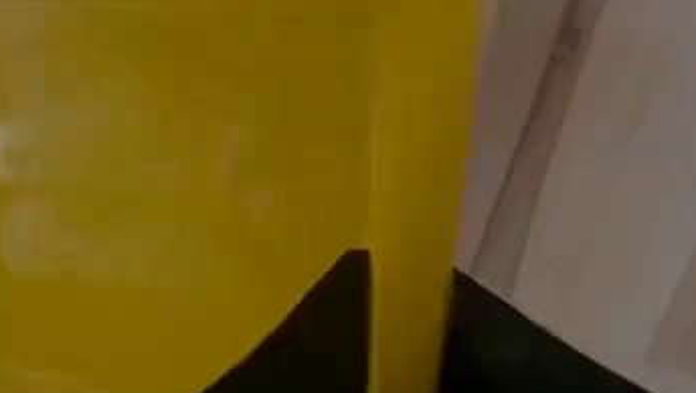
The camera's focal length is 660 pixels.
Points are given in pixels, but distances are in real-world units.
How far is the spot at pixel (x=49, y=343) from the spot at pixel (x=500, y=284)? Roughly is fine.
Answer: 13 centimeters
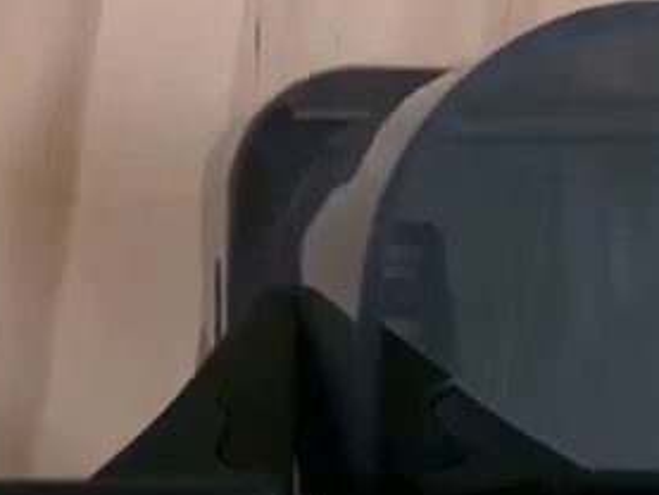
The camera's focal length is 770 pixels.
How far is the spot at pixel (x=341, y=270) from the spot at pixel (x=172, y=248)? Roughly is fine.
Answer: 13 centimeters
